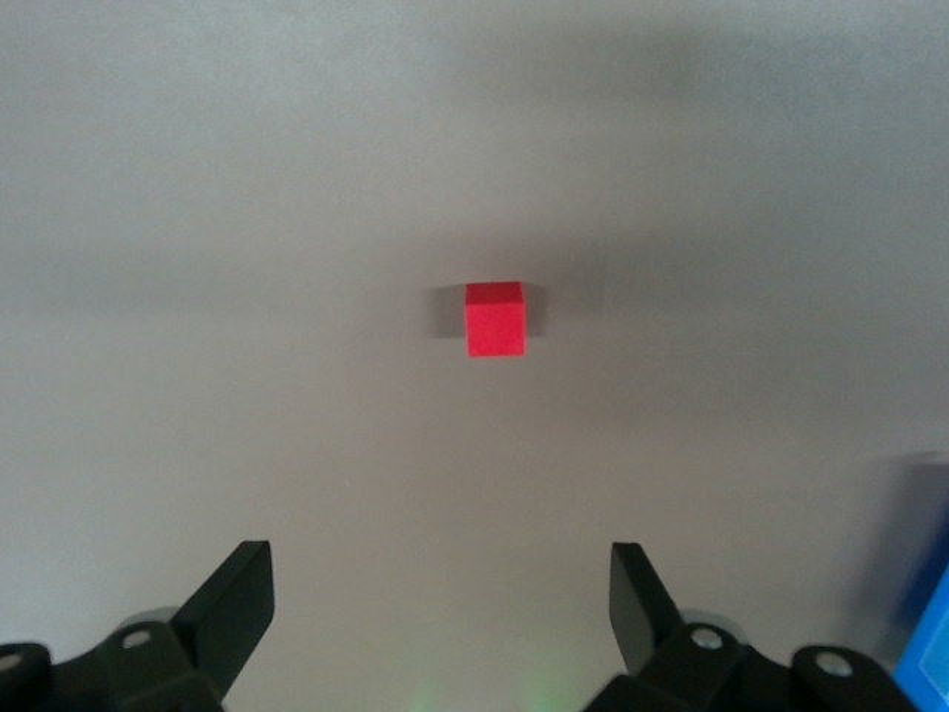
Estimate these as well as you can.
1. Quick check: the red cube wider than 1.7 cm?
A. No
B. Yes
B
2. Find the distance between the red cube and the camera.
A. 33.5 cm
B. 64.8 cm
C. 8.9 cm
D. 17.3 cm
A
